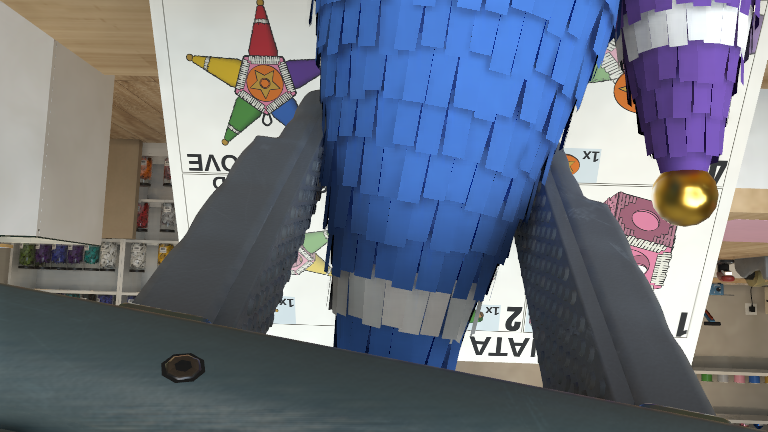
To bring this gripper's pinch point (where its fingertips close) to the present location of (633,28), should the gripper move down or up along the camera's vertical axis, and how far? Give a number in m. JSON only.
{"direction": "up", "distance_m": 0.038}

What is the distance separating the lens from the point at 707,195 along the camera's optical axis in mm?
199

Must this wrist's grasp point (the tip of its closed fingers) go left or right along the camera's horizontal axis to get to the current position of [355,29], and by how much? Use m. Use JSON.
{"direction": "left", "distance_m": 0.020}

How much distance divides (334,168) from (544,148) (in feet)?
0.17

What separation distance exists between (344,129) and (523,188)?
0.05 meters

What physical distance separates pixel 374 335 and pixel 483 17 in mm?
78

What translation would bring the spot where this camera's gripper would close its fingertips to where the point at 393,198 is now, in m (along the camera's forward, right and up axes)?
(-0.056, -0.011, -0.018)

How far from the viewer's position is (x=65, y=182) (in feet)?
7.42

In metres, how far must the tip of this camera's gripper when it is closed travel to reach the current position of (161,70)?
0.31

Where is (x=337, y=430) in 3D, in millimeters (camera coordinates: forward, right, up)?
(68, -5, -23)

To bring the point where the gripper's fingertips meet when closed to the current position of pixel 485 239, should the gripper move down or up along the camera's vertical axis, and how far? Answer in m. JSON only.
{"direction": "down", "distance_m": 0.028}

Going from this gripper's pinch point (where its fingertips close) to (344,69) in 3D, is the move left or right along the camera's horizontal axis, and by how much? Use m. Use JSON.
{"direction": "left", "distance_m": 0.023}

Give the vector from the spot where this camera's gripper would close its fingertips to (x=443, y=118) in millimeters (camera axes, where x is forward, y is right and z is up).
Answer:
(-62, 0, 0)

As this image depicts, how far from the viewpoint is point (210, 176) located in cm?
48.9

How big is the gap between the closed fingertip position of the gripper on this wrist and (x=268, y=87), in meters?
0.28

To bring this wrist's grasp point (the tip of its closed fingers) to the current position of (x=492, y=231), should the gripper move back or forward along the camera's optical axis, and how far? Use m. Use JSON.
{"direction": "back", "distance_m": 0.051}

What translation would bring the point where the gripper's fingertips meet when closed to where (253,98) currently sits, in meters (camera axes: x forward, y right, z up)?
(0.257, -0.107, 0.062)

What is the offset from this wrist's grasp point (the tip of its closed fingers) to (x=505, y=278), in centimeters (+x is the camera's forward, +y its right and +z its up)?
(30.8, 8.3, -7.2)

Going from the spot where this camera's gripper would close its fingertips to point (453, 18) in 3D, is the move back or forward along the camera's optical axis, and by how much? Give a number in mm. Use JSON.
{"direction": "back", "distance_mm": 66}

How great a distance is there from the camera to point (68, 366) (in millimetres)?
70
